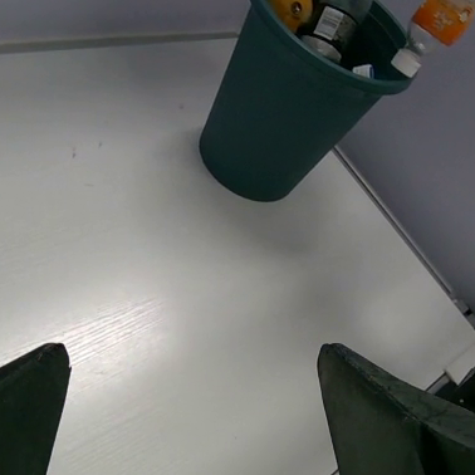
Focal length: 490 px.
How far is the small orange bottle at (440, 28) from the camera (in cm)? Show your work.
Real size ≈ 5.2 cm
Edge pixels: (416, 12), (456, 39)
Apparent size = √((456 - 416)² + (39 - 12)²) = 48 px
Depth = focal length × real size / apparent size = 490 × 5.2 / 48 = 53.1 cm
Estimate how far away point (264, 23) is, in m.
0.52
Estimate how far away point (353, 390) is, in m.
0.12
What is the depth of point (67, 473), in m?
0.45
